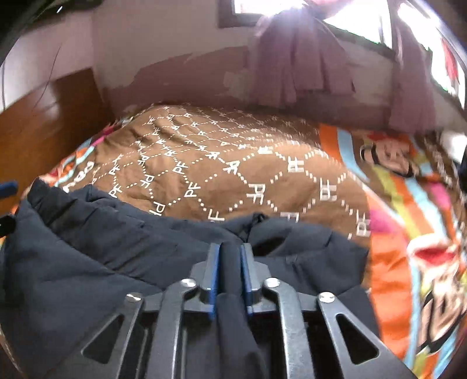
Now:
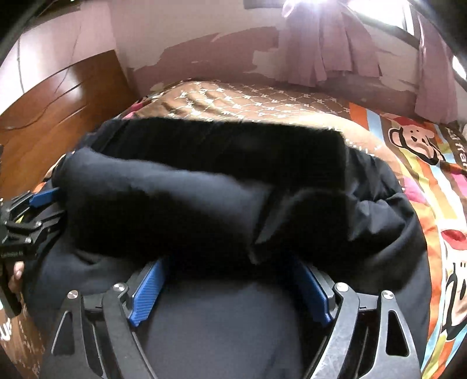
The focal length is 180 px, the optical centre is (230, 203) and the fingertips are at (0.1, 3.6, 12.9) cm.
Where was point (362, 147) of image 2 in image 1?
[323, 179]
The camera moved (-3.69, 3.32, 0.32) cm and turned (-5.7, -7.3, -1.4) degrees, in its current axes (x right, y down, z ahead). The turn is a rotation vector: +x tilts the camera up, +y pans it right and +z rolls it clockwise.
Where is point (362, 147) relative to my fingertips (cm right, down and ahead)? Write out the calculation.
Same point in image 1: (323, 179)
Lens distortion: too large to triangulate
Depth ~ 21.3 cm
Right of the camera ~ 20.4 cm
Down from the camera ~ -8.5 cm
From the fingertips = (right, down, depth) - fingertips = (20.4, -8.5, 21.3) - (0.1, 3.6, 12.9) = (20.3, -12.1, 8.4) cm
Would closing now pinch that exact spot? no
